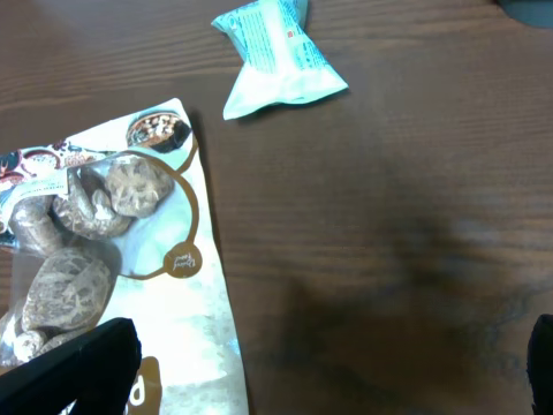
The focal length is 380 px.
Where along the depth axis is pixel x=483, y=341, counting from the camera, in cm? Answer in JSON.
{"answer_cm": 17.1}
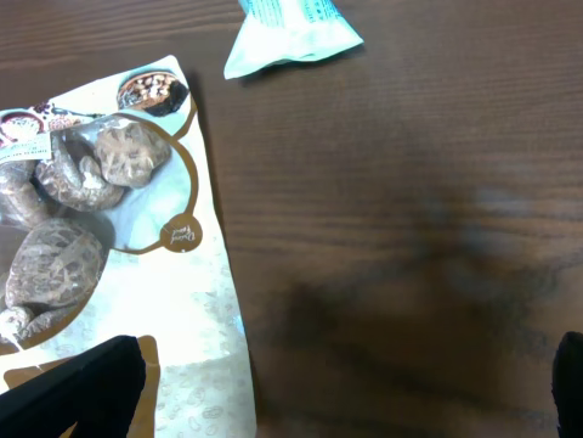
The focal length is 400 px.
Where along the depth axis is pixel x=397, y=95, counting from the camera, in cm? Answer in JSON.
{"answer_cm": 23.2}
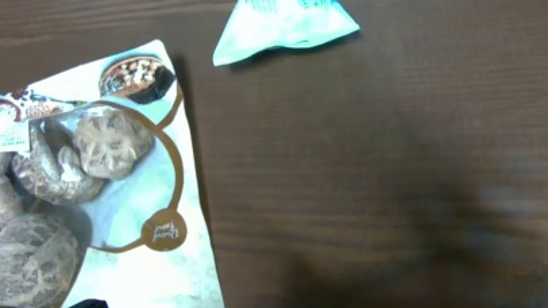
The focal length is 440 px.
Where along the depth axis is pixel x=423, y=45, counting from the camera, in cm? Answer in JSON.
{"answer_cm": 25.5}
